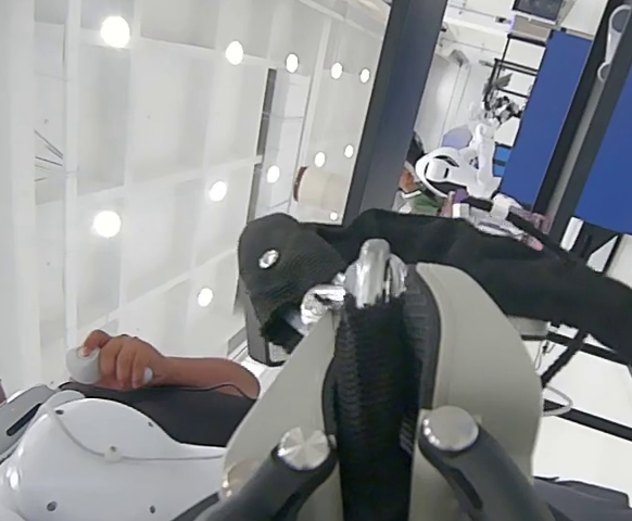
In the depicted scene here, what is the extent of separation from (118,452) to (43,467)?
0.153ft

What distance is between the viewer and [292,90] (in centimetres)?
653.2

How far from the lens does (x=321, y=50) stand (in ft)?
22.18

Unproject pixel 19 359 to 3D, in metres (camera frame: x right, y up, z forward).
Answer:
(-2.316, -0.788, 4.327)

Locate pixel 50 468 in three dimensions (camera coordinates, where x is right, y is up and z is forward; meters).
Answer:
(-0.183, -0.143, 0.370)

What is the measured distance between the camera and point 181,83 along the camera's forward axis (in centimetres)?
527.0

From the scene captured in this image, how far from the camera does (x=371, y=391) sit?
10.1cm

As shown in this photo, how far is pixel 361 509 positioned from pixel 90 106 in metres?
4.91

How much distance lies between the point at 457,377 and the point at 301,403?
1.14 inches

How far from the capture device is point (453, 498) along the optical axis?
0.08m

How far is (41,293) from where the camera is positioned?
4.46 m

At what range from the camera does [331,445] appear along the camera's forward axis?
0.273 feet

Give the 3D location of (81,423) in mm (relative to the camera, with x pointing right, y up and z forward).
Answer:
(-168, -118, 388)

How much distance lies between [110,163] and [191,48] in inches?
54.77

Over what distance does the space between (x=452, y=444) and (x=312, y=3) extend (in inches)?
279.09

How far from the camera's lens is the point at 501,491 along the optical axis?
0.07m

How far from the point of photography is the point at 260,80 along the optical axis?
6.19 metres
